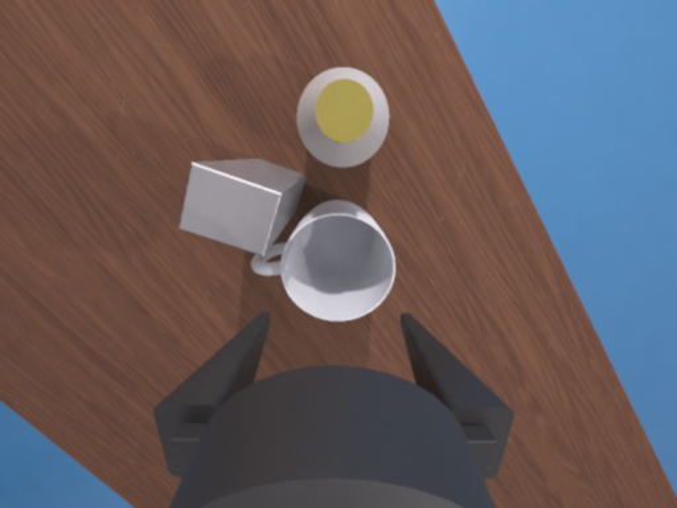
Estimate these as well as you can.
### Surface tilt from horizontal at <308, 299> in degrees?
89

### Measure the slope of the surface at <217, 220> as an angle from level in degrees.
0

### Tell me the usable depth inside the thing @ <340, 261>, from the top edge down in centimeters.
8.9

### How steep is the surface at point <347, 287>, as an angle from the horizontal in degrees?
87

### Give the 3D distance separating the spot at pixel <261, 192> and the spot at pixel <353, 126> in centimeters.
5.9

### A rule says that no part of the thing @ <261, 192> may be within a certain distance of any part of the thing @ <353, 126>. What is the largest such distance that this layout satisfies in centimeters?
2.2

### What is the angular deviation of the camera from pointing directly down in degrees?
18

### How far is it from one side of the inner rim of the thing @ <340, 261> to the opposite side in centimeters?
7.9

